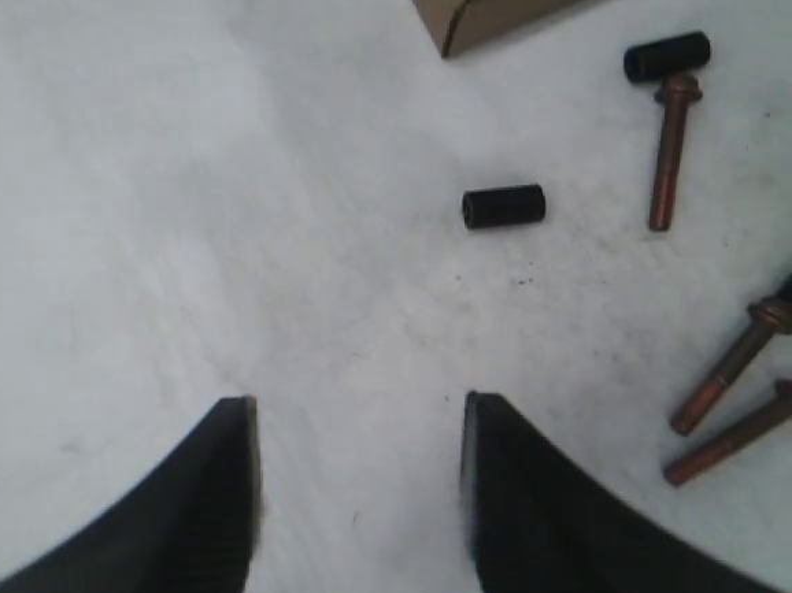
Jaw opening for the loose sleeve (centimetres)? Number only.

1.8

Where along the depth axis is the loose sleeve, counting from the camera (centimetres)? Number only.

30.1

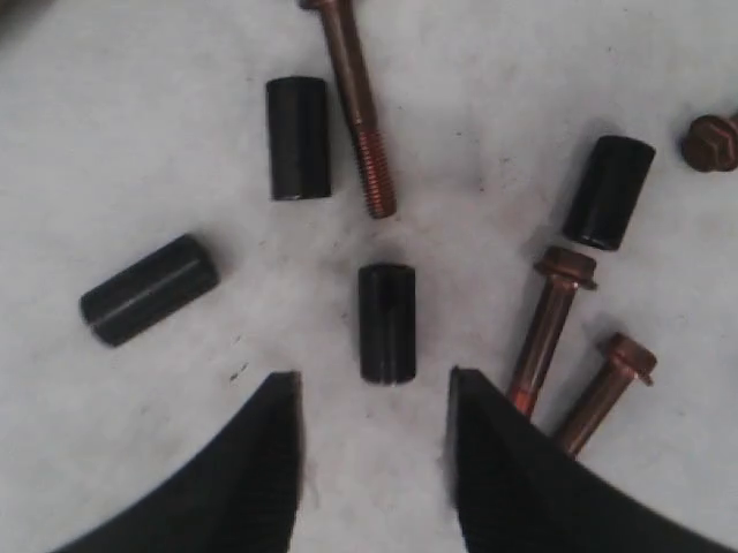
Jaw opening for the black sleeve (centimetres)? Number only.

1.7

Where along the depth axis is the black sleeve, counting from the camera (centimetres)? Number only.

17.1

